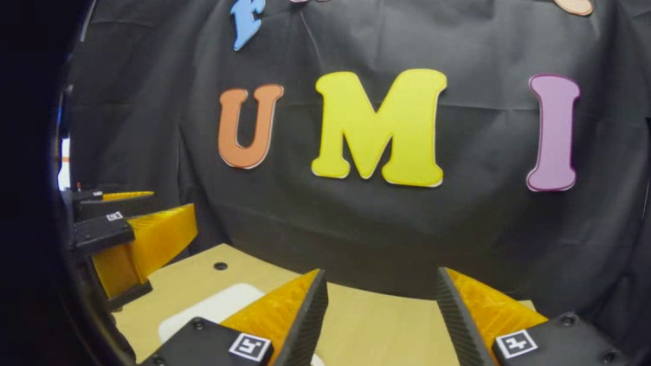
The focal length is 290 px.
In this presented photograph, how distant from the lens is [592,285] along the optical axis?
471mm

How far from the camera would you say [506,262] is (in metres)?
0.588

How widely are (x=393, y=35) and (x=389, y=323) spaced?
33.10 inches

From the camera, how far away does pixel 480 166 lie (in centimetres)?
59.6

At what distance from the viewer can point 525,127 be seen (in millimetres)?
532

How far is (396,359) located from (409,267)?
0.307 metres

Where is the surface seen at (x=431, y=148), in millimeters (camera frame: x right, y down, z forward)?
(254, -97, 649)

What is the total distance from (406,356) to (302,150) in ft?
2.196

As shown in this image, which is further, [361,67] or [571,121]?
[361,67]

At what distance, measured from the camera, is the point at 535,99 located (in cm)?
51.5

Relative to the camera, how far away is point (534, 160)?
531 mm

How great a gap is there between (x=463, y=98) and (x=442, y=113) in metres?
0.069

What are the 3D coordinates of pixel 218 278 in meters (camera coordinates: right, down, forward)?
(-0.358, 0.342, 0.831)

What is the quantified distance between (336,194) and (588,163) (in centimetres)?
68.0

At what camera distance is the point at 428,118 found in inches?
25.37

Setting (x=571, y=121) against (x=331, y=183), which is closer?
(x=571, y=121)

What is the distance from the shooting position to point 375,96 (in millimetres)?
708

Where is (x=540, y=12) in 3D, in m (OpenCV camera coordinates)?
(0.542, -0.531, 0.464)

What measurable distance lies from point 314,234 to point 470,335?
0.773 meters

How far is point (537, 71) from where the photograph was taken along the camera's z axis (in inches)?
19.78
